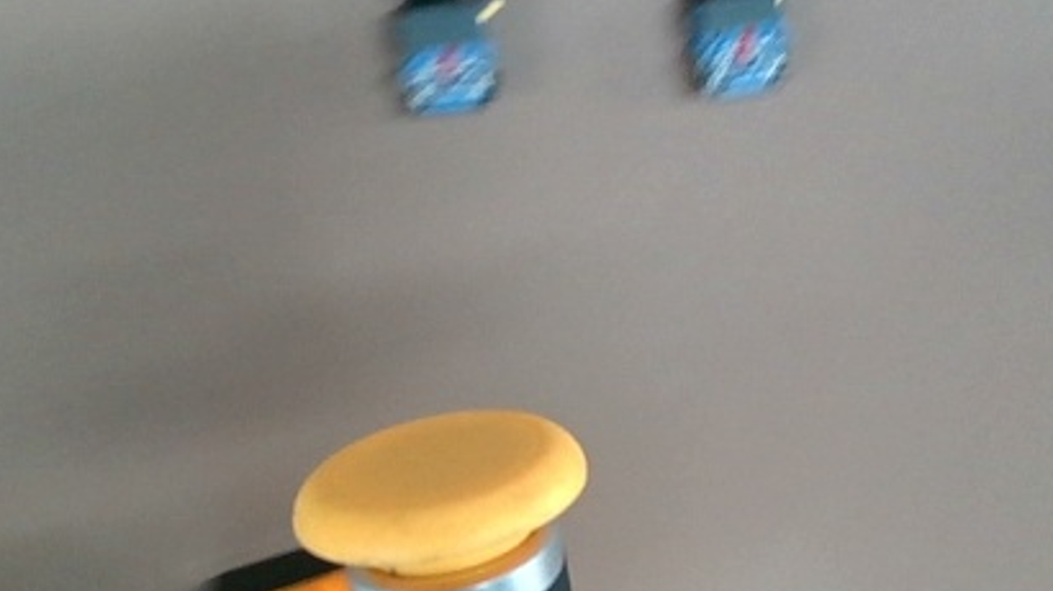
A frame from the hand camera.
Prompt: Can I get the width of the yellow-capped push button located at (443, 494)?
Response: 4 centimetres

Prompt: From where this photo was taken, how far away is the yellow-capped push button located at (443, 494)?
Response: 14 centimetres

